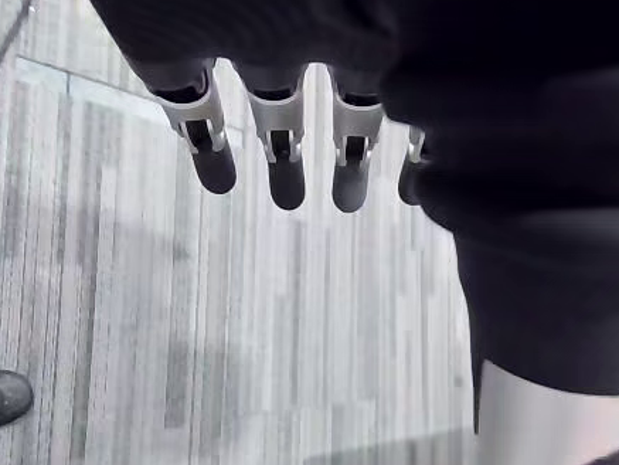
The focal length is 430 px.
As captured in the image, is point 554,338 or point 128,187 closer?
point 554,338

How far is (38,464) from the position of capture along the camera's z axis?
0.542 meters

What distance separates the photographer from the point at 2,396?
19.72 inches

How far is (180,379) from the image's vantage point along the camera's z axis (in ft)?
2.104

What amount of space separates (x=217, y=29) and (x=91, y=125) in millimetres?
619

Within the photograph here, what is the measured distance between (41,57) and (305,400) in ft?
2.051

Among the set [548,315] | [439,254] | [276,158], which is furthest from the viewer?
[439,254]

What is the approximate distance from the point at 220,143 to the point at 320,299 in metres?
0.656

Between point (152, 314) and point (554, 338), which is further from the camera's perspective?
point (152, 314)

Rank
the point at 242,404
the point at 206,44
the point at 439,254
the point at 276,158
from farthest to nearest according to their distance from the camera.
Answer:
the point at 439,254
the point at 242,404
the point at 276,158
the point at 206,44

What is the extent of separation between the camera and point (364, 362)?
2.740ft

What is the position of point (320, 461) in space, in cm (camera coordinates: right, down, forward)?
(2.0, 41.5, 75.3)

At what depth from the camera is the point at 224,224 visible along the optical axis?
0.710 m

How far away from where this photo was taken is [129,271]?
2.050ft

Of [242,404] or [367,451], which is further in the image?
[367,451]

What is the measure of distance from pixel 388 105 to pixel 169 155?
65.5cm

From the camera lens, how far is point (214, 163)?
17.0 centimetres

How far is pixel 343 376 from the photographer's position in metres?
0.801

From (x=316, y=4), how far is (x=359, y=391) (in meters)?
0.835

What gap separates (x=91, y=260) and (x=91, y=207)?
6.9 centimetres

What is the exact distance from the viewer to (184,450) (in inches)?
24.81

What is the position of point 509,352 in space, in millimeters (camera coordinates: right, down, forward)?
(31, 19, 62)

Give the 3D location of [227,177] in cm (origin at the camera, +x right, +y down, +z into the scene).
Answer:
(-3.2, -2.2, 18.0)
